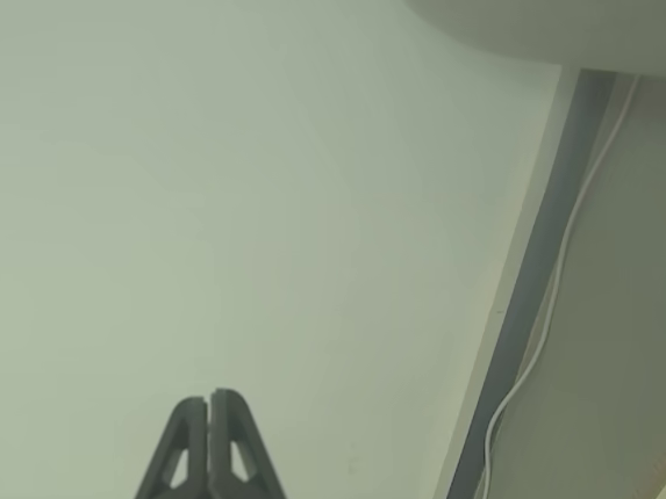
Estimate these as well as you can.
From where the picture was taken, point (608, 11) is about 28.0 centimeters away.
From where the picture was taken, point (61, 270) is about 62.3 centimeters away.
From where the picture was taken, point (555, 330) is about 80.5 centimeters away.
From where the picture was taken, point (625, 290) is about 70.4 centimeters away.
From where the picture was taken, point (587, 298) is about 75.8 centimeters away.
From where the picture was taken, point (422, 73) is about 69.0 centimeters away.
